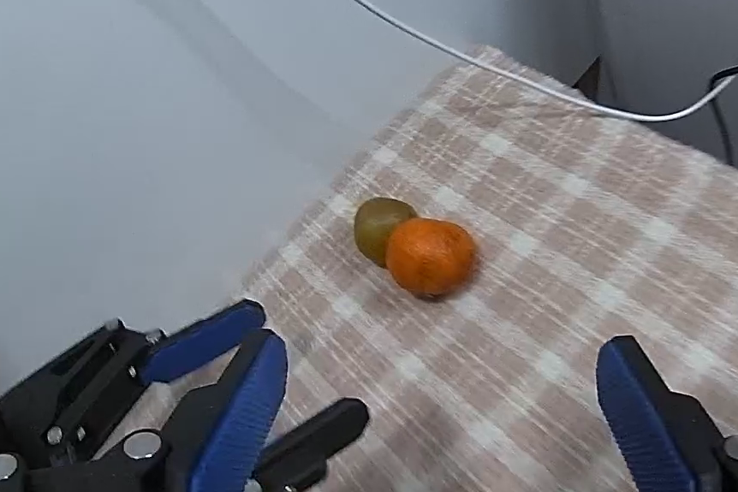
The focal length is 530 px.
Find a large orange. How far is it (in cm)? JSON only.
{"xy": [431, 256], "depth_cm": 22.0}
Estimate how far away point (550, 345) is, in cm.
21.0
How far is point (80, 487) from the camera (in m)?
0.063
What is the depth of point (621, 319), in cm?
20.4
